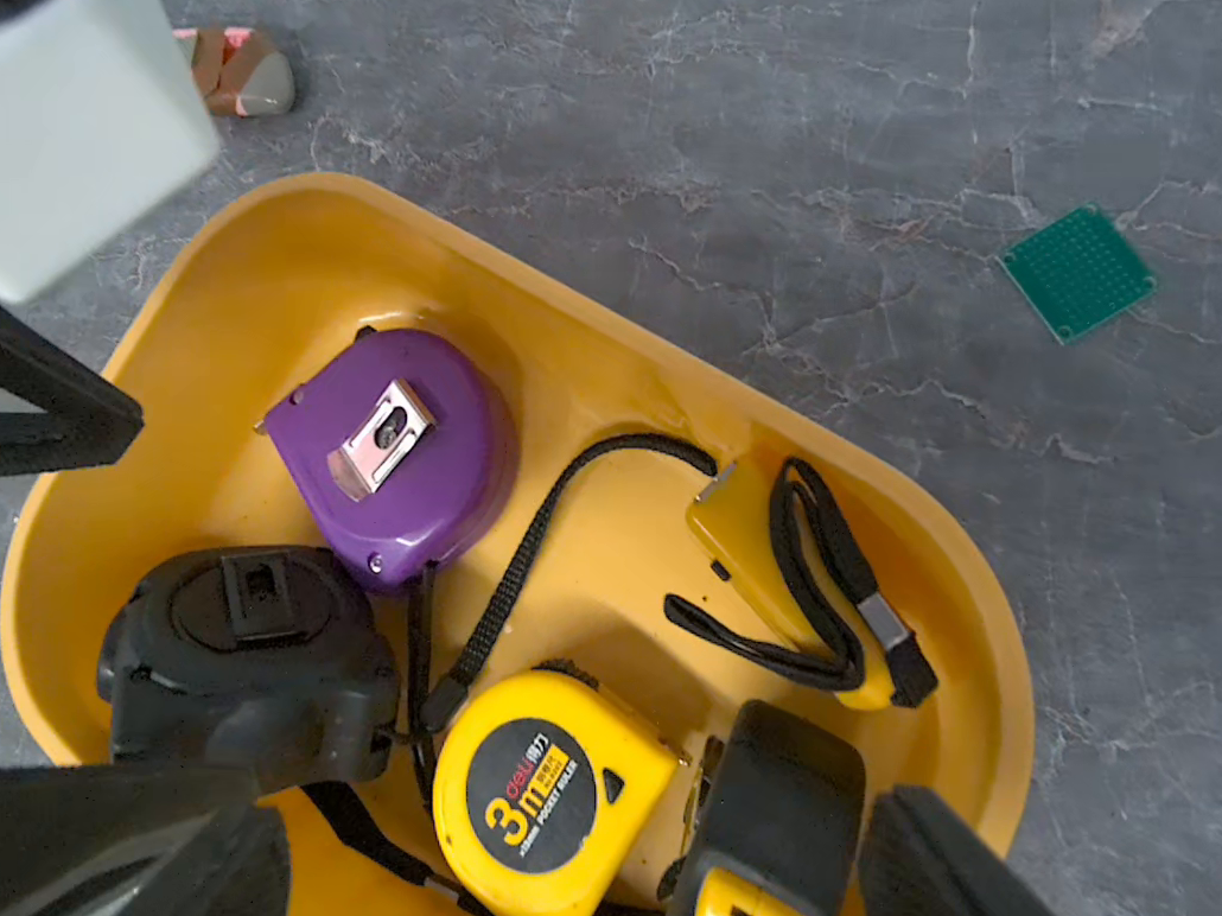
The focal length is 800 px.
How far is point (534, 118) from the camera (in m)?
0.292
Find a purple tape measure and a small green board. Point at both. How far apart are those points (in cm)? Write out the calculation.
Purple tape measure: pixel (395, 440), depth: about 24.1 cm
Small green board: pixel (1076, 267), depth: about 22.8 cm
Offset in the image plane: about 20.3 cm
Depth offset = 24.1 - 22.8 = 1.3 cm
Straight-line distance = sqrt(offset in the image plane^2 + depth offset^2) = sqrt(20.3^2 + 1.3^2) = 20.3 cm
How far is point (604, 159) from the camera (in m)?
0.280
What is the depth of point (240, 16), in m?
0.347
